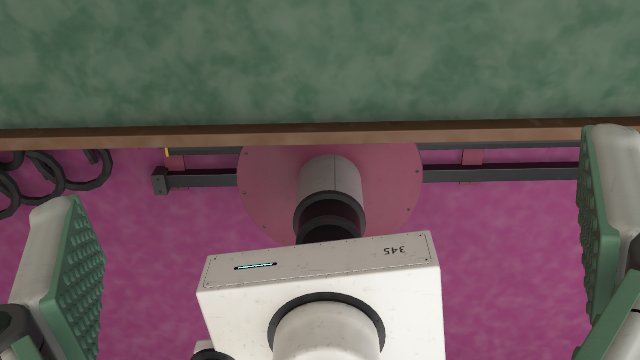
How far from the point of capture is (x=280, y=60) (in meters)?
0.741

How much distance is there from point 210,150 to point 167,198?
0.244 meters

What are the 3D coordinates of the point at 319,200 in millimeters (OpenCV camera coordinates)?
(-1, 45, 1198)

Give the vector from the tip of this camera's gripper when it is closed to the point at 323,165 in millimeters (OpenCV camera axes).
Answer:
(7, -39, 1153)

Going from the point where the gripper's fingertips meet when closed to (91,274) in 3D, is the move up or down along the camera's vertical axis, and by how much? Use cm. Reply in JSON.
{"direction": "down", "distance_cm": 2.1}

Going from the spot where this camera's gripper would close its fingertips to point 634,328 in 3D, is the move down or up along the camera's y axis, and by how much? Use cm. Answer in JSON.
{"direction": "down", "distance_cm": 1.9}

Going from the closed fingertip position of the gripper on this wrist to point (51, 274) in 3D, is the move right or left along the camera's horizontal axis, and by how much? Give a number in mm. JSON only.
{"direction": "left", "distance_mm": 62}

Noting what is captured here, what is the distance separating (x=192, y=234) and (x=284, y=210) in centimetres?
49.6

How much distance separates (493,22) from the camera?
0.711 meters

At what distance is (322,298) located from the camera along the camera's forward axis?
858mm

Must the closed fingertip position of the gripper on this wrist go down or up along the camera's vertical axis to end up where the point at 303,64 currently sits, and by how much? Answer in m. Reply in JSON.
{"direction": "up", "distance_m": 0.160}

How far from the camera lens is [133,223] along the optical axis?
1787mm

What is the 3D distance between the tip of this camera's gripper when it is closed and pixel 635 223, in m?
0.079

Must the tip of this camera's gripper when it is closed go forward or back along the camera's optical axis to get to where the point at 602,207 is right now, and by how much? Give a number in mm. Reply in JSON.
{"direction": "back", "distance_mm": 44}

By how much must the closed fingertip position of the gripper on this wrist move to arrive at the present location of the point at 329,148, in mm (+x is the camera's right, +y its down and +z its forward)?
(22, -82, 1193)

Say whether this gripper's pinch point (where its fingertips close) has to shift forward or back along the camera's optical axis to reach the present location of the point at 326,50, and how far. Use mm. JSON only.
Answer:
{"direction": "forward", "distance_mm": 575}

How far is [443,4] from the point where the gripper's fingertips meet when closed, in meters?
0.609

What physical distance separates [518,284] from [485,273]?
12.8 cm

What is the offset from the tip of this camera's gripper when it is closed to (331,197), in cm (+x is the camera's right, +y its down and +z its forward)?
(2.3, 3.3, 103.8)

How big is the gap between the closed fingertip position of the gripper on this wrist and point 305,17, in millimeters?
594
